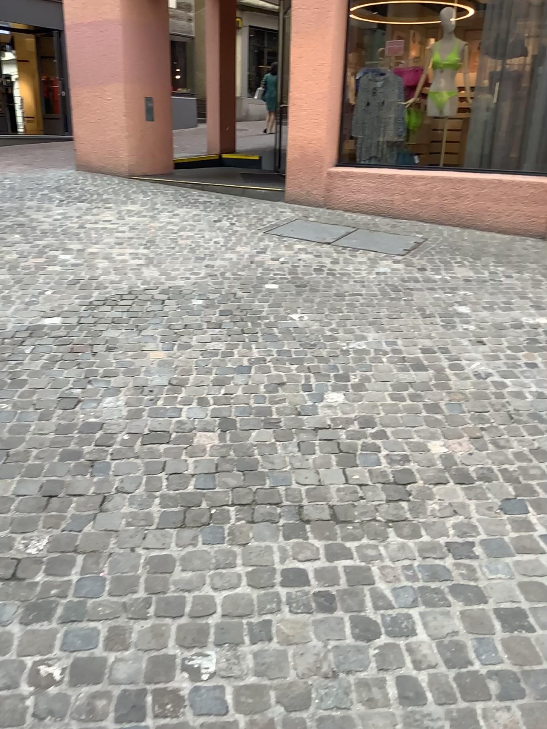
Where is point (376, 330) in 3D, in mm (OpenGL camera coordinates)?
(625, 158, -3652)

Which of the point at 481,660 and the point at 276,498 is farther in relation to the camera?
the point at 276,498

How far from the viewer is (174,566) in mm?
1968

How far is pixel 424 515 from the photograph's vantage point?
7.22 ft

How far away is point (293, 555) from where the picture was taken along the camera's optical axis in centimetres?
202

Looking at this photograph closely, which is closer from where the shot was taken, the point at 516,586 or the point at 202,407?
the point at 516,586

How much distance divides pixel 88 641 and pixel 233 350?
1.90 meters

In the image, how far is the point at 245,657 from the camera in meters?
1.67

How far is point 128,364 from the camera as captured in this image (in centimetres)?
324

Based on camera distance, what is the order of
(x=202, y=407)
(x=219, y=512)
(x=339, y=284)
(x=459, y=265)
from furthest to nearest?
(x=459, y=265) → (x=339, y=284) → (x=202, y=407) → (x=219, y=512)

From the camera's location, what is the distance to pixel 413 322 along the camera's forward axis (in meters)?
3.77

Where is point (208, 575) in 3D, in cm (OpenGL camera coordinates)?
(-21, -70, -193)

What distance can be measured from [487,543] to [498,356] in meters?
1.53

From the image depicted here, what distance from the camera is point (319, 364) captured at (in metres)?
3.25

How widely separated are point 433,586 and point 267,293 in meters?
2.62

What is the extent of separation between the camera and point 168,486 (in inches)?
92.5

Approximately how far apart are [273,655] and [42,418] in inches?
63.1

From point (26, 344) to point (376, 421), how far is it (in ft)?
6.71

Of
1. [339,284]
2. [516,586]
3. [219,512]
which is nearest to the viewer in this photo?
[516,586]

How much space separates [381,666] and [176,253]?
390 cm

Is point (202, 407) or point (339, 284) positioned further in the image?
point (339, 284)

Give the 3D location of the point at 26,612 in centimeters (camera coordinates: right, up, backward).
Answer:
(-73, -76, -179)

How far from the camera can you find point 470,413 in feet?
9.28
